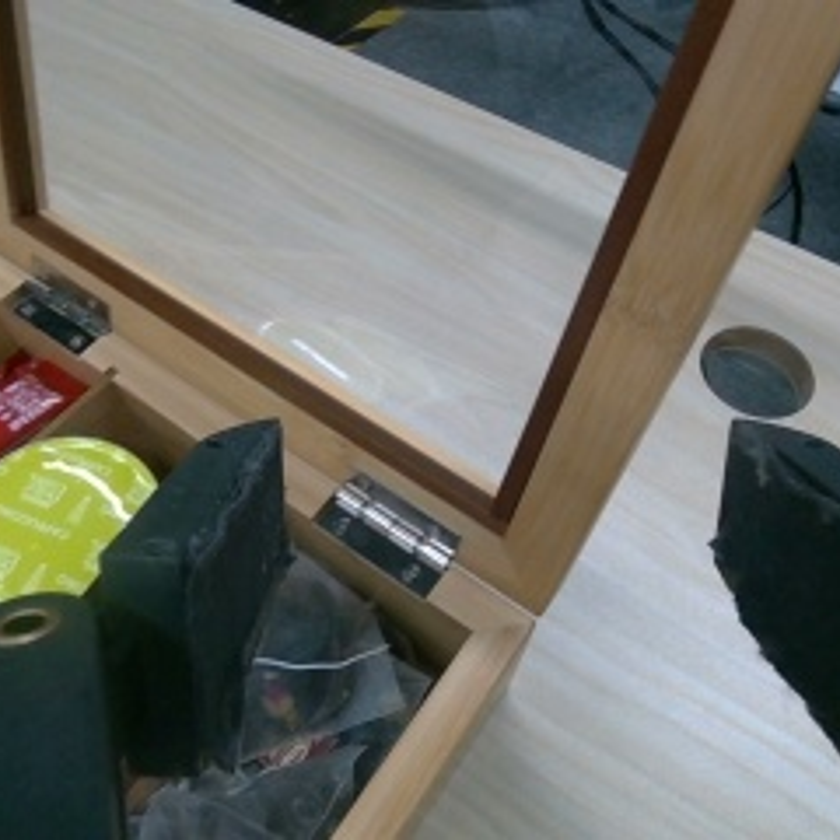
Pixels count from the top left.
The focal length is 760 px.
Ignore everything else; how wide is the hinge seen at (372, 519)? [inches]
Approximately 0.7 inches.

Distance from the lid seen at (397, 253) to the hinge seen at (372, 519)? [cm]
Approximately 7.4 centimetres.

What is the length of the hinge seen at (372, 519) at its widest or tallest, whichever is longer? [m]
Approximately 0.037 metres.

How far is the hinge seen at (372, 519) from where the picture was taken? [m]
Approximately 0.213 metres.

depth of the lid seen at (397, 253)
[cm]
Approximately 18.9 centimetres.

